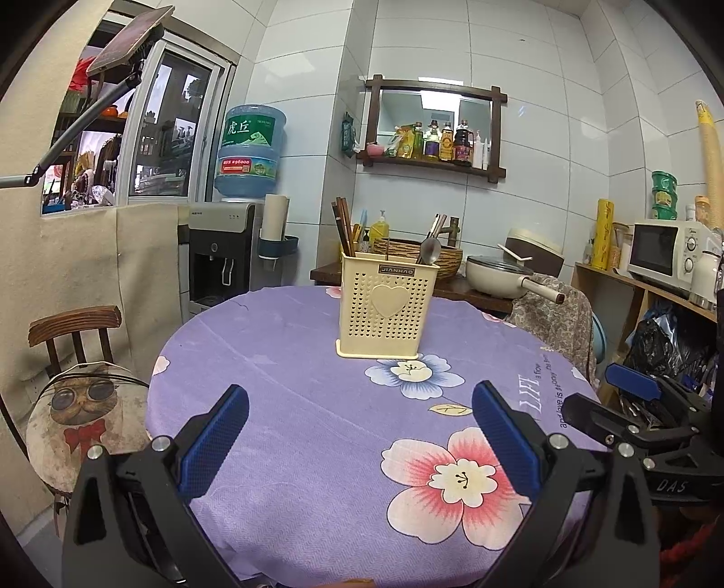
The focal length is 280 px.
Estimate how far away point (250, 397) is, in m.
0.30
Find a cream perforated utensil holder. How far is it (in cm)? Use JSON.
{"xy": [385, 296], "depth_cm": 40.6}
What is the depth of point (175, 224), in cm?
90.2
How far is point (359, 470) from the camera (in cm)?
21.9
